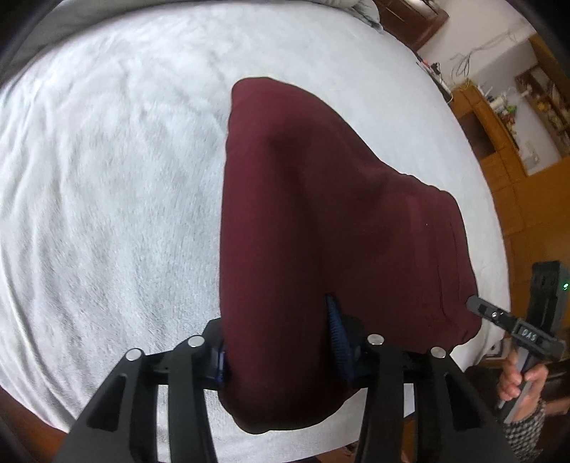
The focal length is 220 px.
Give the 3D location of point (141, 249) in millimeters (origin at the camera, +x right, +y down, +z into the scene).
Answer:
(-95, 5, 125)

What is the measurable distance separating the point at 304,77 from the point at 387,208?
0.796ft

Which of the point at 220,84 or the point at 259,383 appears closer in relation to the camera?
the point at 259,383

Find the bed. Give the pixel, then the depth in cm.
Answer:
(107, 178), 12.2 cm

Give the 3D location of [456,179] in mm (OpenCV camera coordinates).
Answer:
(420, -152, 396)

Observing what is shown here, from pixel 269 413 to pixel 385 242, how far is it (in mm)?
142

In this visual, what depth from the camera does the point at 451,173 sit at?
15.17 inches

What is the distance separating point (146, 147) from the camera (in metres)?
0.14

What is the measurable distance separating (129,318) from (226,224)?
92 millimetres

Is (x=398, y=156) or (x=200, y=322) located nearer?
(x=200, y=322)

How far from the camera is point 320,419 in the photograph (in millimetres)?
80

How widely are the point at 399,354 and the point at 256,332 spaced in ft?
0.18

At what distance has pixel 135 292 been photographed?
0.12 m

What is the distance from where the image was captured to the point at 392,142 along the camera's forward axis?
0.972ft

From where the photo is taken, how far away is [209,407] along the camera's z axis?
0.11m

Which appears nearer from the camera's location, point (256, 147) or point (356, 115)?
point (256, 147)

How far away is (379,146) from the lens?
0.895ft

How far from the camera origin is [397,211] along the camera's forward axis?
0.557ft
